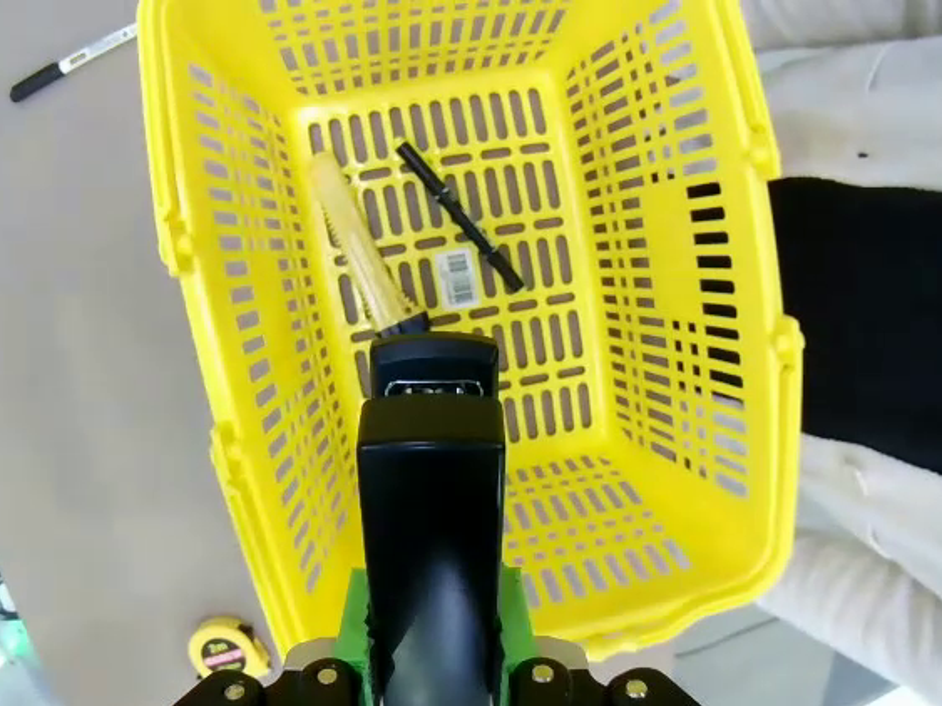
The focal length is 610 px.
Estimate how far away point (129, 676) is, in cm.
42.6
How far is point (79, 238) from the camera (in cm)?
34.2
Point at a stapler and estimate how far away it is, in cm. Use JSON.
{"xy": [429, 552], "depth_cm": 12.0}
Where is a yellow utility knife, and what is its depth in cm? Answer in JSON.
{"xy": [355, 256], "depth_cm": 32.3}
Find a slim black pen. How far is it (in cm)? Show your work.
Pixel: (459, 214)
Edge pixels: (401, 144), (520, 289)
Size in pixels = sqrt((520 - 401)^2 + (289 - 144)^2) = 188 px
Real size ≈ 10.6 cm
Distance = focal length * real size / size in pixels = 610 * 10.6 / 188 = 34.4 cm
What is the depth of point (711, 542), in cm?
24.6
